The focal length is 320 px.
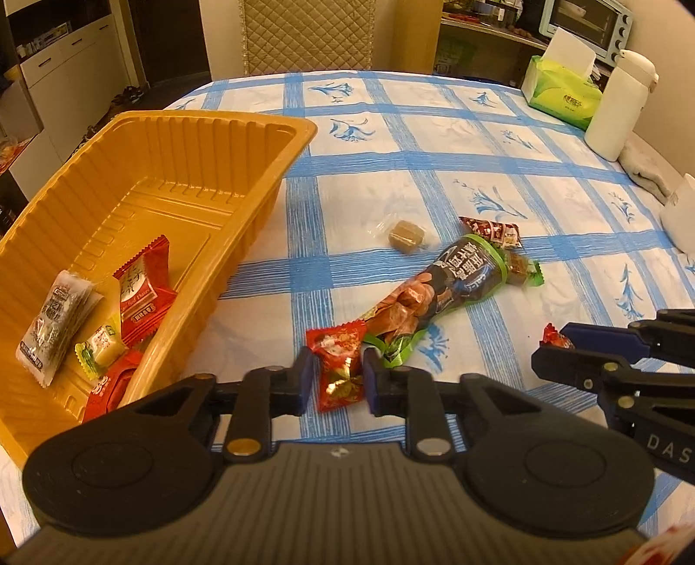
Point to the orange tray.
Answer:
(243,244)

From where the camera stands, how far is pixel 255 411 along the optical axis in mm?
76

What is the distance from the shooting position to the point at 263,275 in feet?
0.69

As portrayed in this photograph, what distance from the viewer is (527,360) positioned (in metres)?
0.18

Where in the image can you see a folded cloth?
(643, 170)

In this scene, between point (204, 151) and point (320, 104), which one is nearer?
point (204, 151)

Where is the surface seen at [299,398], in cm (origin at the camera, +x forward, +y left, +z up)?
(10.3, 1.3, -4.2)

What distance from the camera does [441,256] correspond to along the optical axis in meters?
0.21

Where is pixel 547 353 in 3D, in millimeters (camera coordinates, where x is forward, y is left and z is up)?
(134, -104, -39)

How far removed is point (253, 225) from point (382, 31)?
1182 millimetres

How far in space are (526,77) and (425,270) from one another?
0.50 meters

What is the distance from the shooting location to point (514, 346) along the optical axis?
183 mm

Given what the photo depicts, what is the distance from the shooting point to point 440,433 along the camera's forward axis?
2.52 inches

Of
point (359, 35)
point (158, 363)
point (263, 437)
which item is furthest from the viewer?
point (359, 35)

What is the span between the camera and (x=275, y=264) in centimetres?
21.5

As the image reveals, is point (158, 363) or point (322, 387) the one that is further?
point (322, 387)

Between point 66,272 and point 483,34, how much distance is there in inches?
57.04

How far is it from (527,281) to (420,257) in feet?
0.27

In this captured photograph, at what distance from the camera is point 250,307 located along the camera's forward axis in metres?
0.20
